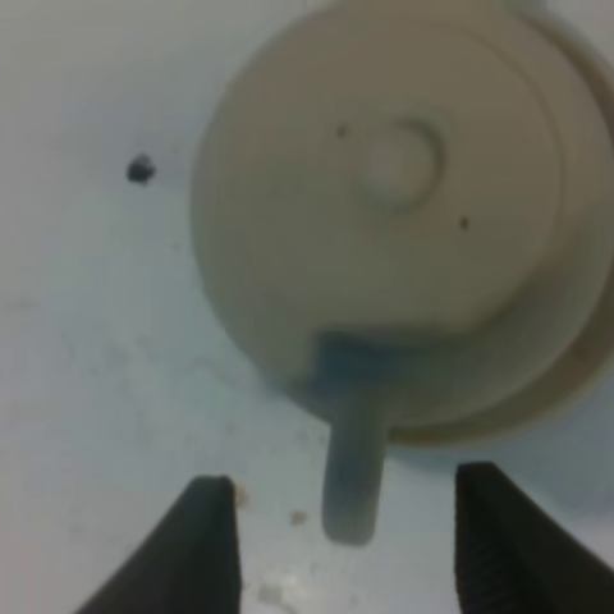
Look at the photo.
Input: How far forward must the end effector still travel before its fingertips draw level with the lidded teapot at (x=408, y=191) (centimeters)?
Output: approx. 2.9cm
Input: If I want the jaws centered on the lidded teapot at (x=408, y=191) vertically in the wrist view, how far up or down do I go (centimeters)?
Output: up 4.2cm
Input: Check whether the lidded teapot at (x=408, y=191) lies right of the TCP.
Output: yes
